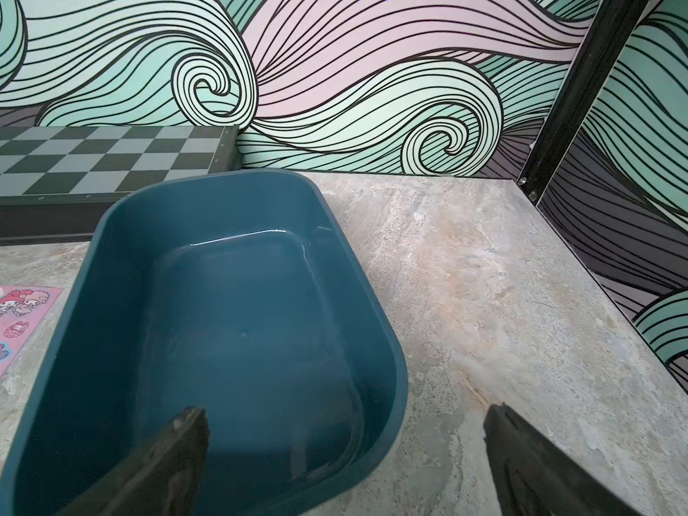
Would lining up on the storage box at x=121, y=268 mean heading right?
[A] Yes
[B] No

[B]

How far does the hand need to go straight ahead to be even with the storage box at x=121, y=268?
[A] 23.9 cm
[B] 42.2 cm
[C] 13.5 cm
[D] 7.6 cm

[C]

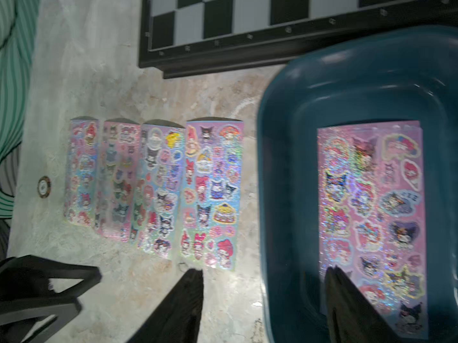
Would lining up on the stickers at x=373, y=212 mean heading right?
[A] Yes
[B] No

[A]

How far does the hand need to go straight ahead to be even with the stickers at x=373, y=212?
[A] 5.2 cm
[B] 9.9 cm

[B]

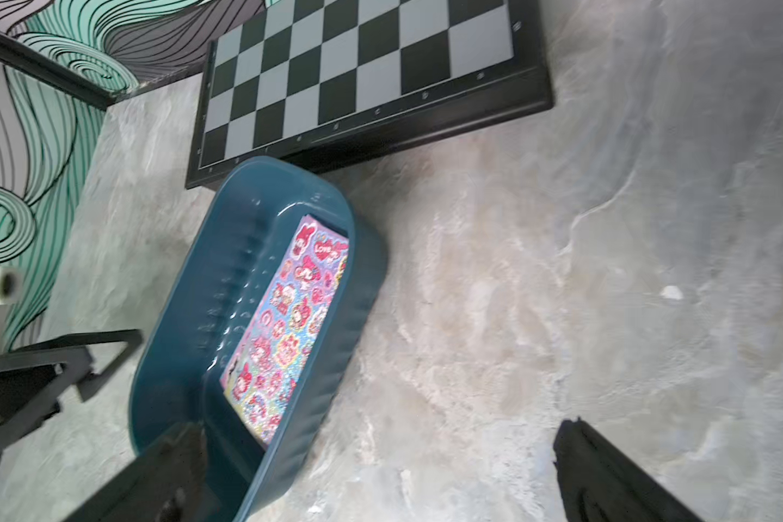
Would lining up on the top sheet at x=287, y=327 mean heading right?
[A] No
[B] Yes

[A]

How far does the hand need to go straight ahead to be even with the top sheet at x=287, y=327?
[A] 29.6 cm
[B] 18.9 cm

[B]

